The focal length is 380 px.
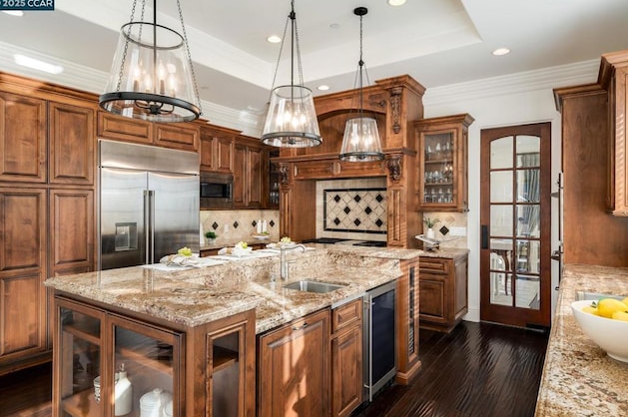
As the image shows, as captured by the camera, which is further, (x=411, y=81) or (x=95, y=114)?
(x=411, y=81)

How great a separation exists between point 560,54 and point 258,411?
451 centimetres

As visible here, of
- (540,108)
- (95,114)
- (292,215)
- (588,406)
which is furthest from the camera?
(292,215)

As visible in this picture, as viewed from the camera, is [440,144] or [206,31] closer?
[206,31]

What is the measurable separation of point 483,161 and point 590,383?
13.8ft

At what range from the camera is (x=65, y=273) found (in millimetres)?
3640

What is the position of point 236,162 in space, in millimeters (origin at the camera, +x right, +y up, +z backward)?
(-1200, 715, -5822)

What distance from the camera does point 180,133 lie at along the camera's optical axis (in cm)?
464

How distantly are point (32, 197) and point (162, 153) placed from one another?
1.35m

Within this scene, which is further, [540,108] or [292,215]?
[292,215]

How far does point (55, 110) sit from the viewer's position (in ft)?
11.7

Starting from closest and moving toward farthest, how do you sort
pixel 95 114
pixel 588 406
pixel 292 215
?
pixel 588 406 < pixel 95 114 < pixel 292 215

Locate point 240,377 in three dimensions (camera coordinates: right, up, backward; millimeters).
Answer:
(-307, -702, -1571)

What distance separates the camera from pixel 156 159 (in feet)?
14.1

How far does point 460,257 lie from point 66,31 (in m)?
4.72

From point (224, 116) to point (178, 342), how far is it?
505 cm

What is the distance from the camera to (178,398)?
1416 mm

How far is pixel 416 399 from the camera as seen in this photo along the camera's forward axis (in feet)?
9.60

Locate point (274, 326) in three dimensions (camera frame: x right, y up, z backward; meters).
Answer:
(-0.19, -0.57, -1.83)

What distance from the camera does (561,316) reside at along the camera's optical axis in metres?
1.89

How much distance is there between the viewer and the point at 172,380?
1450 mm

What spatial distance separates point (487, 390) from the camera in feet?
10.2

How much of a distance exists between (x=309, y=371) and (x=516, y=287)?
373 centimetres
